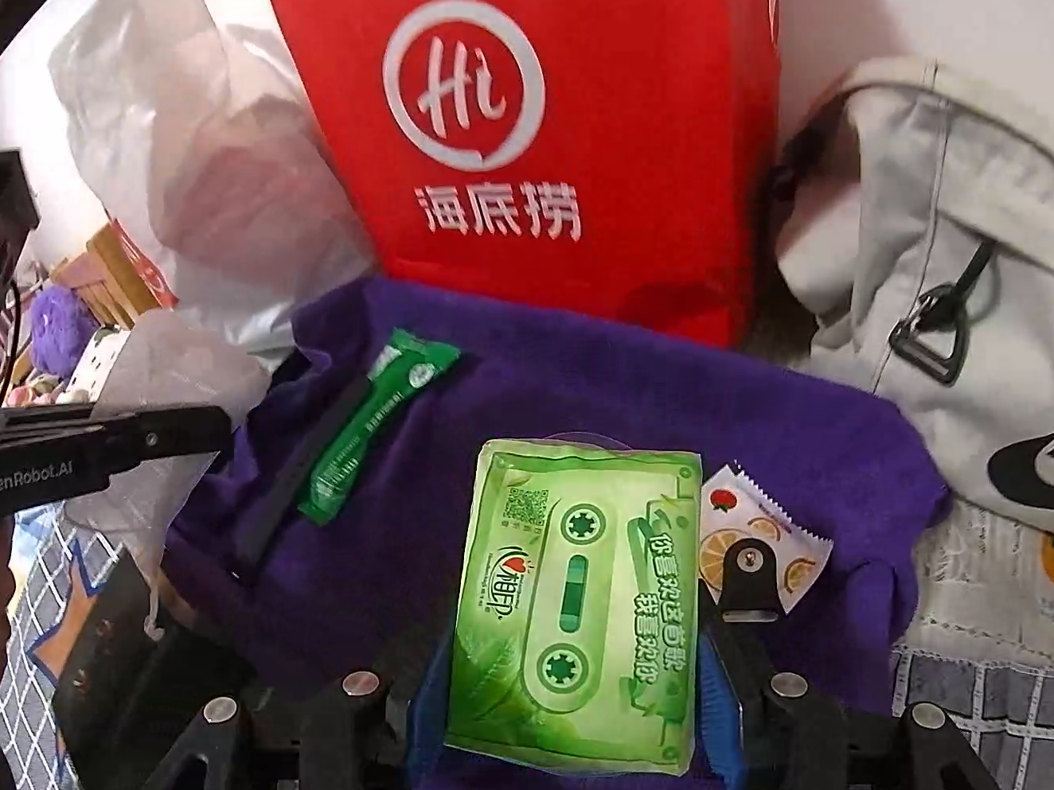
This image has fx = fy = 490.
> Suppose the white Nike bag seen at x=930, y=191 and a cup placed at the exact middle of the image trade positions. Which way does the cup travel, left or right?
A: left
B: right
B
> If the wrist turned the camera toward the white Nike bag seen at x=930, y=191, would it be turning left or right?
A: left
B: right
B
